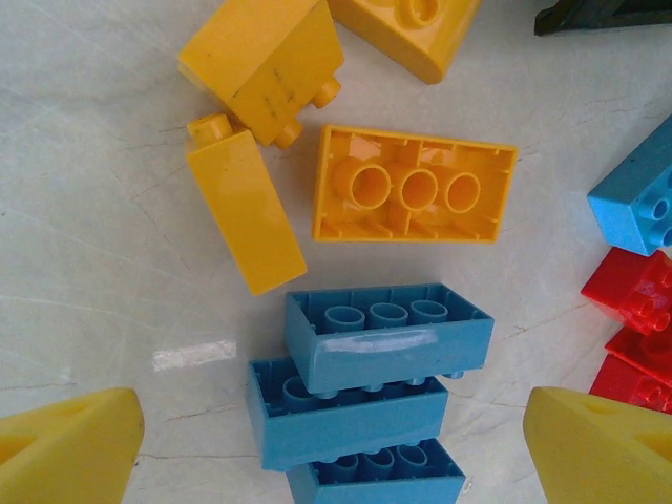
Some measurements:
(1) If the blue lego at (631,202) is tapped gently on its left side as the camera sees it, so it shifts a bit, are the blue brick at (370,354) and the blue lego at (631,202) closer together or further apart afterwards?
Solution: Further apart.
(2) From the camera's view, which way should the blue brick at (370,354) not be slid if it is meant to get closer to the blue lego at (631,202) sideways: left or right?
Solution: Left.
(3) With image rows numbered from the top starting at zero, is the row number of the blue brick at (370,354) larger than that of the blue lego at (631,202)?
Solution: Yes.
